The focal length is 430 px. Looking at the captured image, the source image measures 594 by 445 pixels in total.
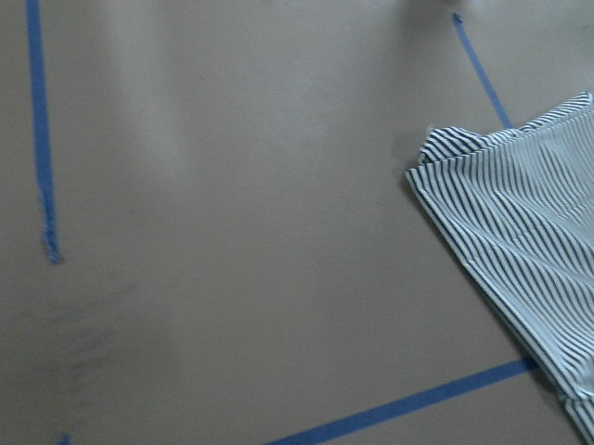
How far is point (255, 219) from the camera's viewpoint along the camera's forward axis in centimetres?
31.9

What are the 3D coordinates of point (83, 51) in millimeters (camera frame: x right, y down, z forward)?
(-171, -139, 343)

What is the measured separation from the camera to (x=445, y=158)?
0.375 metres

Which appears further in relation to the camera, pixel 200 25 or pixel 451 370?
pixel 200 25

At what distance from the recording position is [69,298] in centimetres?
27.0

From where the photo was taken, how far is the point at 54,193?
0.964 feet

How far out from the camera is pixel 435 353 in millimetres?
308

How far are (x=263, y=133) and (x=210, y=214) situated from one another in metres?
0.084

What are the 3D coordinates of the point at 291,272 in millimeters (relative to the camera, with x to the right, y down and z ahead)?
(-4, 34, 309)

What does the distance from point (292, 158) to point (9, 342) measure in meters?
0.227

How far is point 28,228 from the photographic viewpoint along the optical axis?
0.281 m

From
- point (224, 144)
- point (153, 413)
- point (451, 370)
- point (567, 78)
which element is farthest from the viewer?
point (567, 78)

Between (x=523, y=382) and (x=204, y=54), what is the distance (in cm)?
36.3

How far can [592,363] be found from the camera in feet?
1.095

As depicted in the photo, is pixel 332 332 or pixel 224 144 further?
pixel 224 144

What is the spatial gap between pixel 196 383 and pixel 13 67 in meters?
0.272

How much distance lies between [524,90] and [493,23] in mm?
91

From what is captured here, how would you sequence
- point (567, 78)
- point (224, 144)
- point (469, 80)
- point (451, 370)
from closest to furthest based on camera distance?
point (451, 370) < point (224, 144) < point (469, 80) < point (567, 78)

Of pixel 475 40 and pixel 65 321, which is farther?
pixel 475 40

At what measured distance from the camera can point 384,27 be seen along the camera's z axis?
433mm

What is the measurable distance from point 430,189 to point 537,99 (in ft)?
0.609

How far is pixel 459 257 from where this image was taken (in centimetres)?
34.4

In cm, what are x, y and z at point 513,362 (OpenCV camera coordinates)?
(16.0, 10.2, 31.9)
